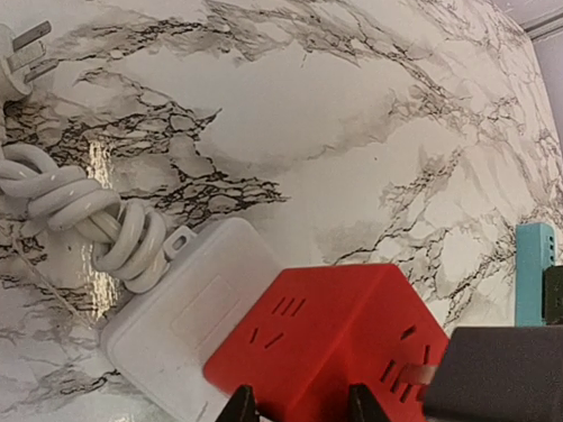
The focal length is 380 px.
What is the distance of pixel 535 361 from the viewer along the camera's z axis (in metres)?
0.066

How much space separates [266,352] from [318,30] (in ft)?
0.686

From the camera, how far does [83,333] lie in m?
0.139

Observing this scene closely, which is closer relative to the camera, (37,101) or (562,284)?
(37,101)

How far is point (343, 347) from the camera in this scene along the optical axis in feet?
0.320

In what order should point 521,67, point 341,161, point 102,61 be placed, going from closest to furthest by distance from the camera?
point 102,61
point 341,161
point 521,67

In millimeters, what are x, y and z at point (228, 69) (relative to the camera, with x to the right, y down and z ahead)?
(-29, -77, 195)

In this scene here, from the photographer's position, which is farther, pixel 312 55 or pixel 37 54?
pixel 312 55

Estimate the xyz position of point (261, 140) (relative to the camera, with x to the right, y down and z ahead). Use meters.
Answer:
(-0.011, -0.037, 0.199)

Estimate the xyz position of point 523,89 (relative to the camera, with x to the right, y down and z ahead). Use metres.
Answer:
(0.342, -0.173, 0.444)

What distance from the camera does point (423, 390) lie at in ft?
0.355

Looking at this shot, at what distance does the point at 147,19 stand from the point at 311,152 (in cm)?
11.8

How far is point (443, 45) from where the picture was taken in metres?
0.329

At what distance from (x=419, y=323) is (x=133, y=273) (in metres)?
0.102

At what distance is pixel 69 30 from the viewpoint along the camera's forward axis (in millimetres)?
150

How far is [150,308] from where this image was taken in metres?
0.128

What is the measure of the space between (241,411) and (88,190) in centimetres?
9.2

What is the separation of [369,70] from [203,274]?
0.642 feet

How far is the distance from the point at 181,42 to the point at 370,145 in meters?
0.136

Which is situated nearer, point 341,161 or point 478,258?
point 341,161

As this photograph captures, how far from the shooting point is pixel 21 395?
0.389ft

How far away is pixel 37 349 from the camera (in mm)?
127

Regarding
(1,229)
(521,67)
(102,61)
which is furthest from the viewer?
(521,67)
